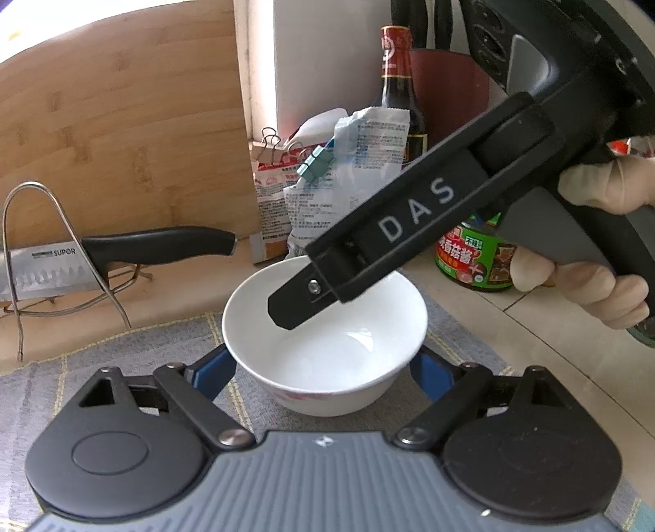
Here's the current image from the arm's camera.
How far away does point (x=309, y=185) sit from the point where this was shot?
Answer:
272 millimeters
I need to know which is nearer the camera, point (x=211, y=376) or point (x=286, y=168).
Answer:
Point (x=211, y=376)
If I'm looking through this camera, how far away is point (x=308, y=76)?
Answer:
307 millimeters
